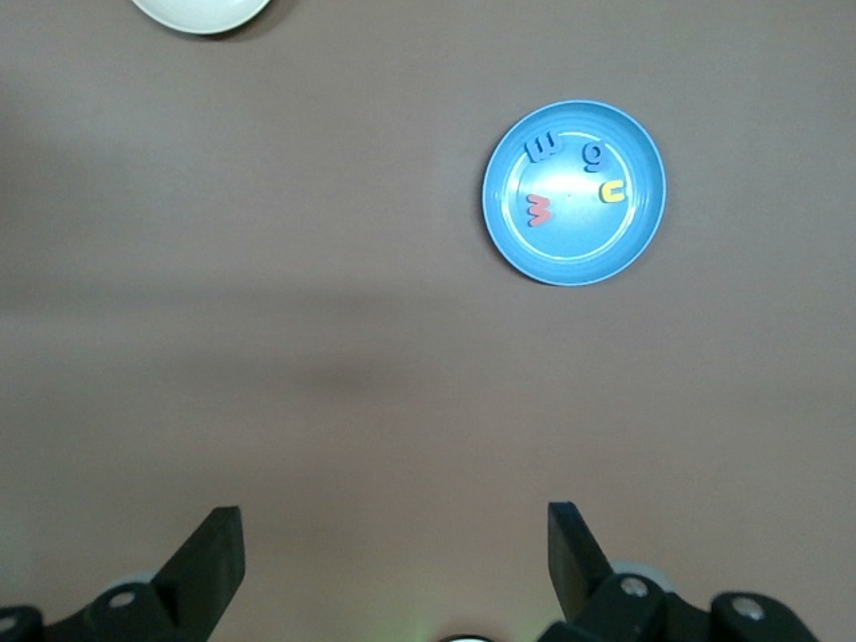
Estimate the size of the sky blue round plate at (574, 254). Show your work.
Actual size ~ 19.8 cm
Edges: (573, 100), (573, 286)
Size in pixels = 286 - 100 = 186 px
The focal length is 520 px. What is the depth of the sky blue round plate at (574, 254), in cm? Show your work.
Depth = focal length * actual size / size in pixels = 520 * 19.8 / 186 = 55.4 cm
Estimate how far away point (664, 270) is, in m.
0.59
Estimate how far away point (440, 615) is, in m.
0.68
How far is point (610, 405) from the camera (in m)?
0.62
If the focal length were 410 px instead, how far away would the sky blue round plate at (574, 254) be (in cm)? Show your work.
Depth = focal length * actual size / size in pixels = 410 * 19.8 / 186 = 43.6 cm
